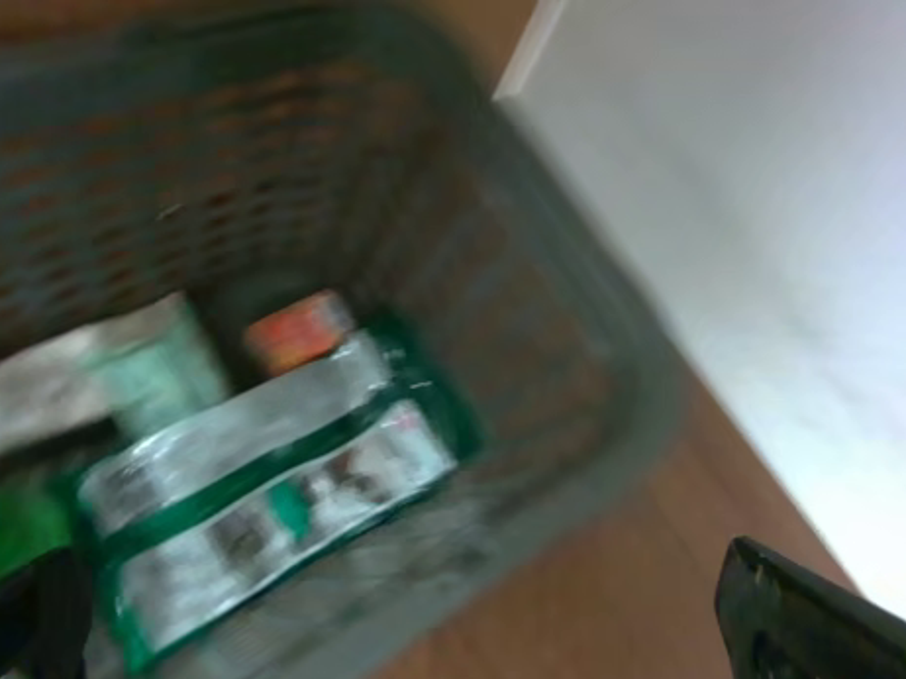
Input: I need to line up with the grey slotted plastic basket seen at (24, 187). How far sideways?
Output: Left 20 centimetres
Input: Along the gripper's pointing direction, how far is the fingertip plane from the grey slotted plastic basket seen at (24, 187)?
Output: 26 centimetres
